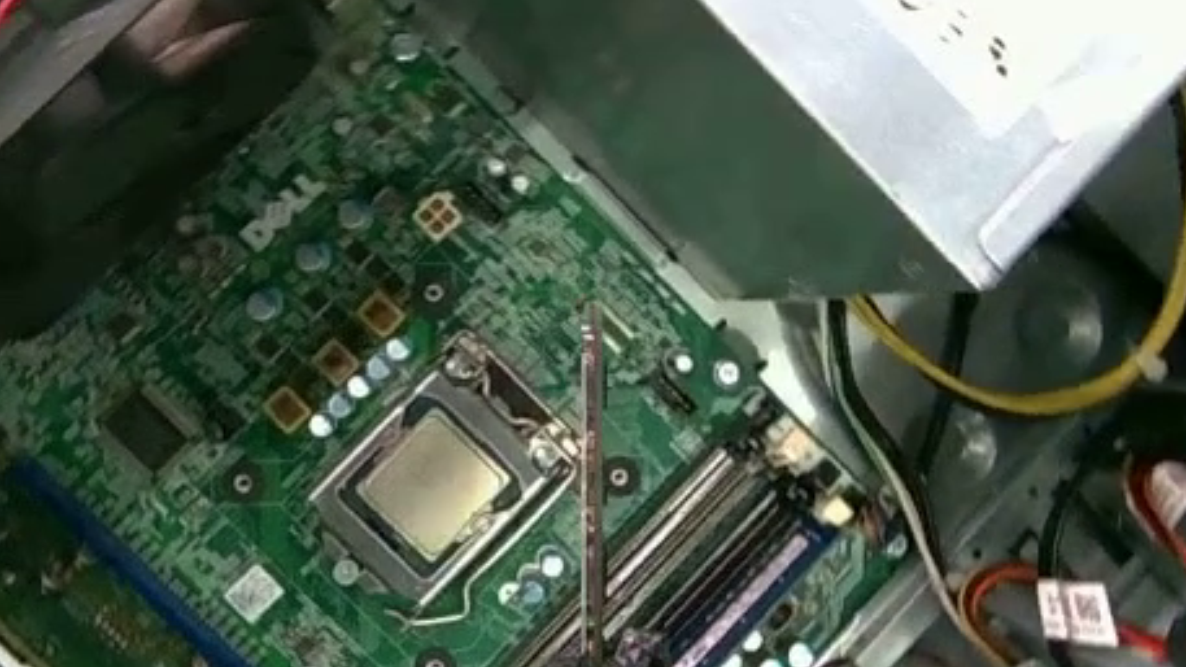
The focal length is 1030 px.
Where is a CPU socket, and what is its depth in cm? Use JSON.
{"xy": [455, 465], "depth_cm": 28.8}
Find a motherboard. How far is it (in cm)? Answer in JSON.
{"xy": [224, 541], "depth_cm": 28.7}
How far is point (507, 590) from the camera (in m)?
0.29
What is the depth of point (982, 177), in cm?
16.2
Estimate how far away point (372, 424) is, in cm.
28.7
